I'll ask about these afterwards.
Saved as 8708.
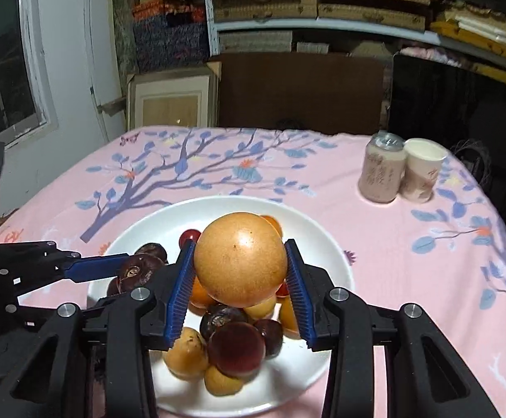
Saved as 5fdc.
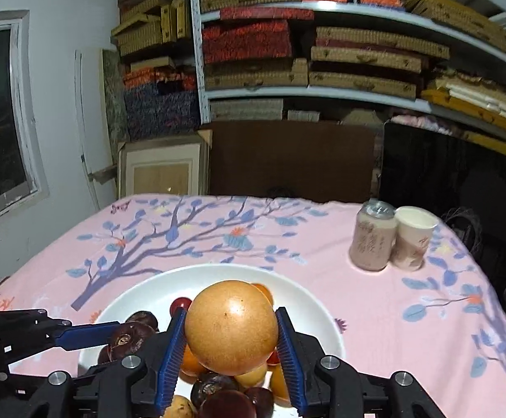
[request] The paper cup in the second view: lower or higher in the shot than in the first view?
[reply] Lower
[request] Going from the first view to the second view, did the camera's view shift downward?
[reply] No
